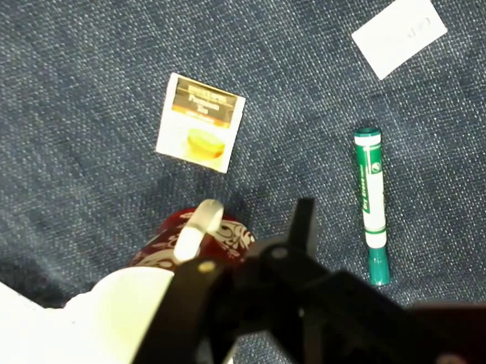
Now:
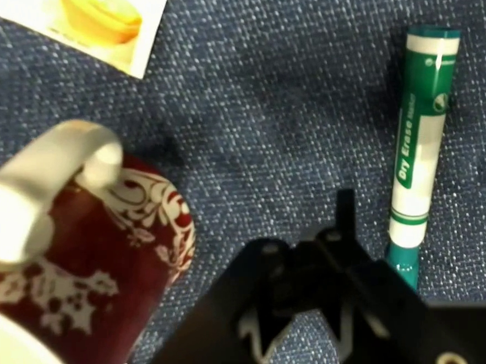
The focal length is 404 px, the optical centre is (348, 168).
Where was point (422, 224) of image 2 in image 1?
[383, 232]
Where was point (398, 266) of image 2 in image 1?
[375, 259]
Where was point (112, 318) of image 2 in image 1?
hidden
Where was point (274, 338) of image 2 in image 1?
on the gripper
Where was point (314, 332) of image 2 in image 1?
hidden
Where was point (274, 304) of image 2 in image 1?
on the gripper
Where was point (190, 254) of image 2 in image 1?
hidden
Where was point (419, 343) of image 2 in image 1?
on the gripper
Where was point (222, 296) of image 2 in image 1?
on the gripper
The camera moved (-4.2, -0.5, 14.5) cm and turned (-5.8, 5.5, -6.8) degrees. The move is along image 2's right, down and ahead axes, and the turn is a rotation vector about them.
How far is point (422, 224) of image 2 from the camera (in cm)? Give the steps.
Match in image 1: (383, 232)
Lens distortion: small
With the camera's turn undone = (383, 232) rotated by (5.8, -5.5, 6.8) degrees = (339, 192)
Disparity in x = 339 - 422 = -83 px
Pixels from centre = 339 - 348 = -9 px
Depth = (focal length * move right - pixels from centre * move ahead) / disparity = (404 * (-4.2) - (-9) * 14.5) / (-83) = (-1696.8 - (-130.5)) / (-83) = -1566.3 / (-83) = 18.9 cm
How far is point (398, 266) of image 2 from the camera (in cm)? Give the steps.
Match in image 1: (375, 259)
Lens distortion: small
With the camera's turn undone = (375, 259) rotated by (5.8, -5.5, 6.8) degrees = (328, 217)
Disparity in x = 328 - 398 = -70 px
Pixels from centre = 328 - 348 = -20 px
Depth = (focal length * move right - pixels from centre * move ahead) / disparity = (404 * (-4.2) - (-20) * 14.5) / (-70) = (-1696.8 - (-290)) / (-70) = -1406.8 / (-70) = 20.1 cm
